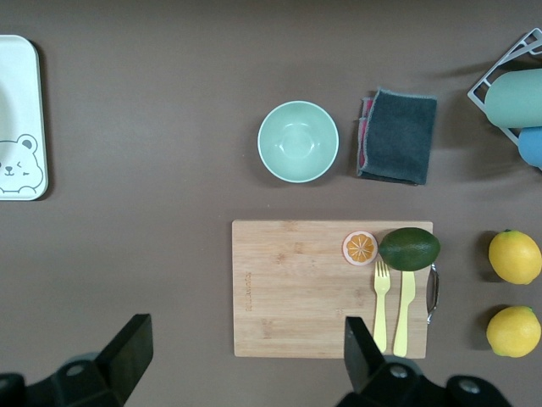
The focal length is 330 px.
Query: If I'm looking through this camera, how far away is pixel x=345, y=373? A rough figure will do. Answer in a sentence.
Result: The camera is separated from pixel x=345, y=373 by 57cm.
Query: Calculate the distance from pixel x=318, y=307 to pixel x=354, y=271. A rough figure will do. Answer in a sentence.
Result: The straight-line distance between pixel x=318, y=307 and pixel x=354, y=271 is 8cm.
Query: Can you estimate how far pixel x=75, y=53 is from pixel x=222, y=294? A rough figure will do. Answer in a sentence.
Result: In the real scene, pixel x=222, y=294 and pixel x=75, y=53 are separated by 47cm, point to point.
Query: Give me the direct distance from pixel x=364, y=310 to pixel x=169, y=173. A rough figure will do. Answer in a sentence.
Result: From pixel x=364, y=310 to pixel x=169, y=173 it is 40cm.
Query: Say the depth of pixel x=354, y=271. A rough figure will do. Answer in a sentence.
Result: In this image, the depth of pixel x=354, y=271 is roughly 54cm.
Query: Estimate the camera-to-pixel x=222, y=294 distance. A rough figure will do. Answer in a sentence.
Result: The z-distance from the camera to pixel x=222, y=294 is 57cm.
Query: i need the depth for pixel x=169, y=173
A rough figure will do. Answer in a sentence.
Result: The range from the camera to pixel x=169, y=173 is 55cm.
